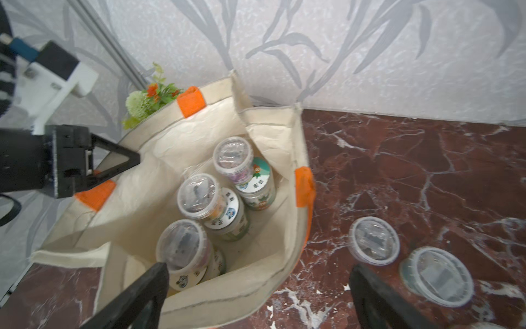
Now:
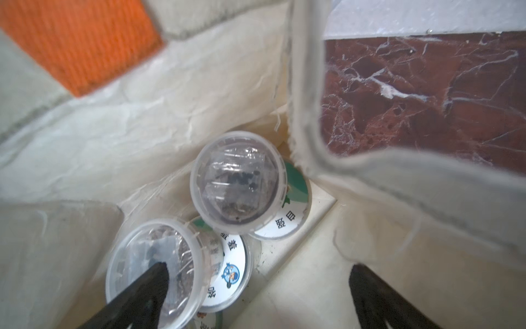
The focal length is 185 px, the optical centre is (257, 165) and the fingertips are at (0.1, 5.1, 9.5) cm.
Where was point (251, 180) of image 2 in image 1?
[238, 154]
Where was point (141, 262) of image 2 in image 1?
[191, 192]
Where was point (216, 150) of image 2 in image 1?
[225, 144]
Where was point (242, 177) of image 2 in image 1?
[234, 153]
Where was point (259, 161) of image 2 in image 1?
[241, 147]
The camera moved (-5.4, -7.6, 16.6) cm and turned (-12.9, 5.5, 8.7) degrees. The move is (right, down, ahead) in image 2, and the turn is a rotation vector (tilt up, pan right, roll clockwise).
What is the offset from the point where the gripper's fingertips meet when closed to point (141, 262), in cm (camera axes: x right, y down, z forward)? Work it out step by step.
Match in image 1: (191, 192)
Lens distortion: small
Without the rotation = (191, 192) rotated by (12.9, -5.5, -8.7) degrees = (173, 162)
Parallax in y = 162 - 262 = -100 px
Pixels from centre = 162 - 165 = -3 px
Depth = (focal length · move down - pixels from centre · move ahead) / parallax = (185 · (-7.6) - (-3) · 16.6) / (-100) = (-1406 - (-49.8)) / (-100) = -1356.2 / (-100) = 13.6 cm
Right of the camera ≈ -8.5 cm
Down from the camera ≈ 6.6 cm
From the fingertips = (right, down, depth) - fingertips = (-8.5, 6.6, 13.6) - (0.1, 5.1, 9.5) = (-8.6, 1.5, 4.1) cm
Would closing now pinch that exact spot? no
